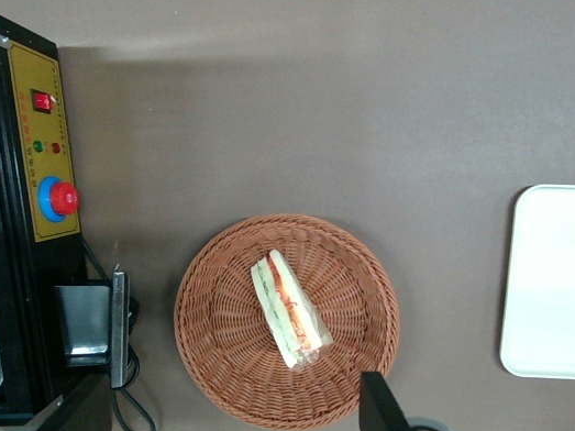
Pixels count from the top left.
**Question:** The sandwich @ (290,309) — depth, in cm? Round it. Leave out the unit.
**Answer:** 50

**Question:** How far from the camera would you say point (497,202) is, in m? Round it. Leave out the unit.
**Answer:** 0.57

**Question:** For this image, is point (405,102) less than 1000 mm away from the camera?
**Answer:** Yes

